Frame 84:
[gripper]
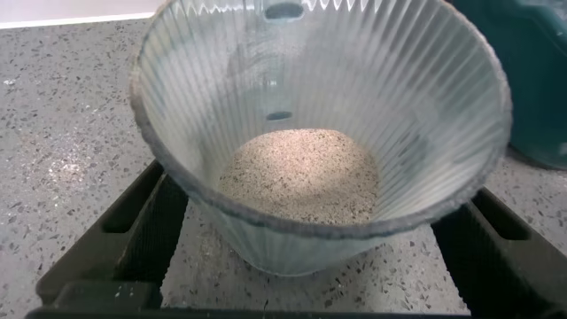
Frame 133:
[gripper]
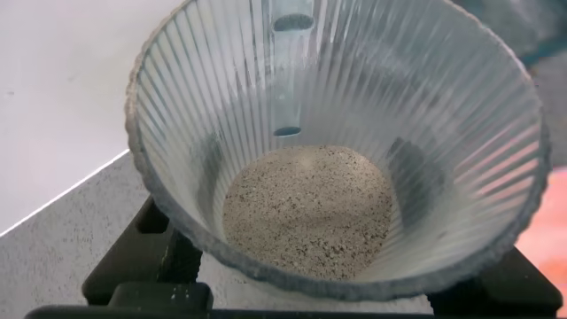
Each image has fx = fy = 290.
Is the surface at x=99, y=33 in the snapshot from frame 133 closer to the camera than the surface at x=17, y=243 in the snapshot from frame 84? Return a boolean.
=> False
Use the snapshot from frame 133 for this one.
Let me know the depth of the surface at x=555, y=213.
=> 191 millimeters
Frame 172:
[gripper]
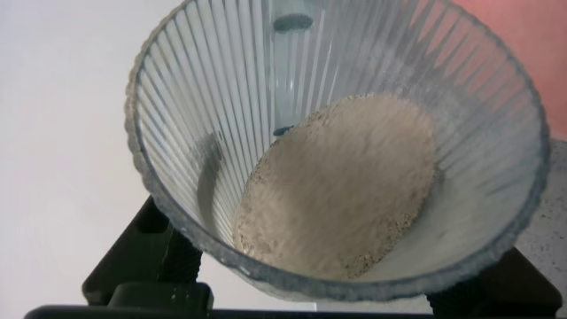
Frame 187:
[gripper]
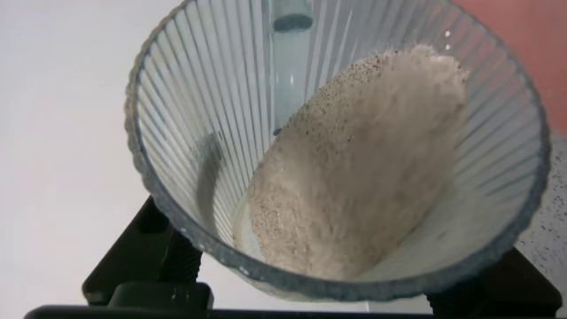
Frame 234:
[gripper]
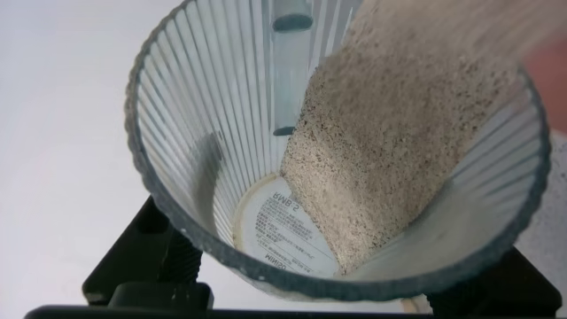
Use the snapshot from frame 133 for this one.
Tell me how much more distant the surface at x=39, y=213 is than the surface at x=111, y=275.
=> 371 millimeters
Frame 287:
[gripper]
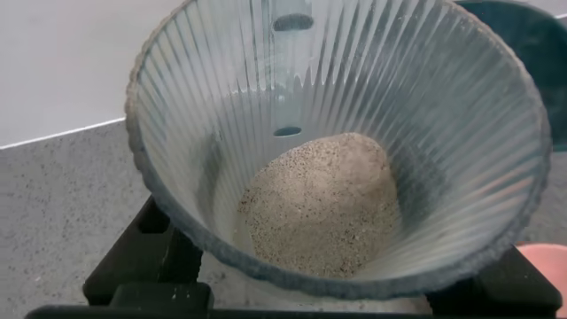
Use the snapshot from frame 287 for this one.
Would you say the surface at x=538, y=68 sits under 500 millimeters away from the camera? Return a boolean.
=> True
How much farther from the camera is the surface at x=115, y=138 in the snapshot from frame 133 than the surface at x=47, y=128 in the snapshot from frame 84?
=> 215 millimeters
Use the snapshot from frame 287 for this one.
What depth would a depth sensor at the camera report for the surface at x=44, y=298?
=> 277 millimeters
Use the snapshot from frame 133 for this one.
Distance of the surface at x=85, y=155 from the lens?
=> 395 millimeters
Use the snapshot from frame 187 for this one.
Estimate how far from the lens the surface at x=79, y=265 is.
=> 361 millimeters
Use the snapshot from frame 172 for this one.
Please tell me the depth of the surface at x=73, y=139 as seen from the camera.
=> 336 millimeters
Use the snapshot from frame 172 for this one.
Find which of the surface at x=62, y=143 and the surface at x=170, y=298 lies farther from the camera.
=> The surface at x=62, y=143
